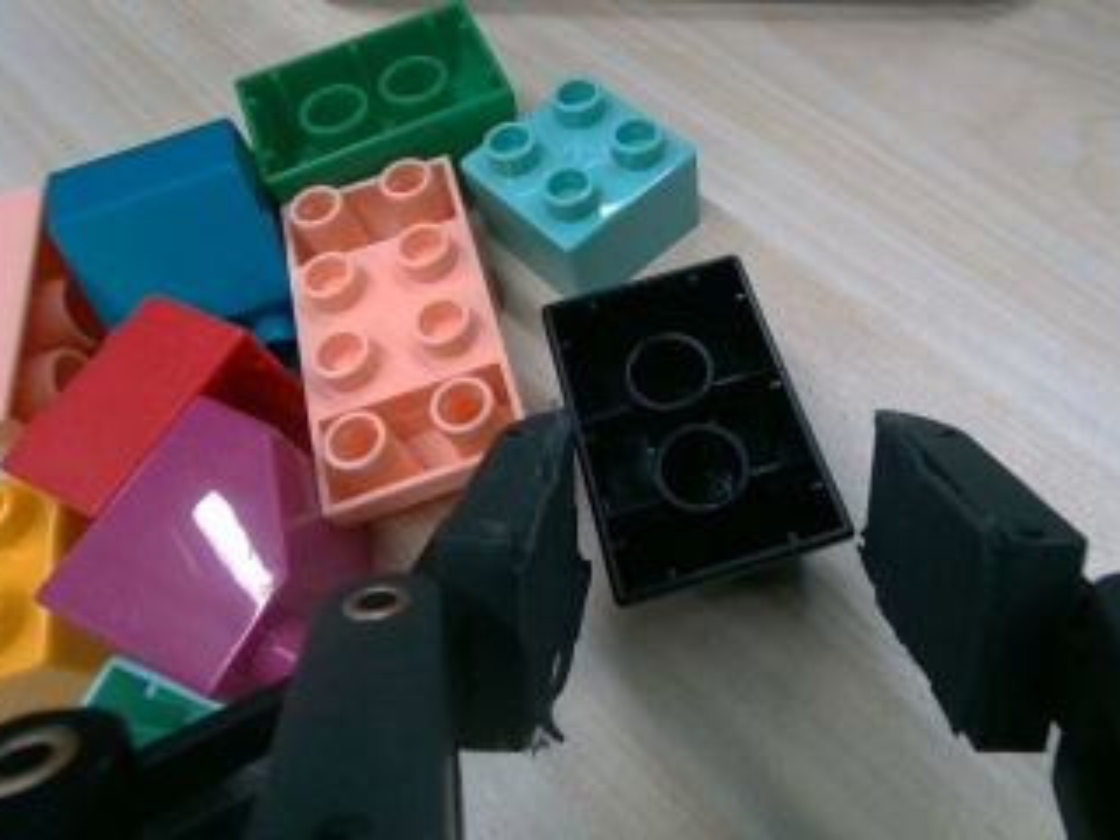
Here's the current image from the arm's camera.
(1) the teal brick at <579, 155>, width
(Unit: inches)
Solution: Approx. 1.4 inches.
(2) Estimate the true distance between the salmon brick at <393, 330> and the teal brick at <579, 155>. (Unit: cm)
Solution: Approx. 4.7 centimetres.
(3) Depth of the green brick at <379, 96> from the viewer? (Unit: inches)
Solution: Approx. 6.1 inches.
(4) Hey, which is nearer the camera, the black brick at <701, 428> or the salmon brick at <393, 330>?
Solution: The black brick.
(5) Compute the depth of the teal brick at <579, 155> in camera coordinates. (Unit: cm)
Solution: Approx. 13.9 centimetres.
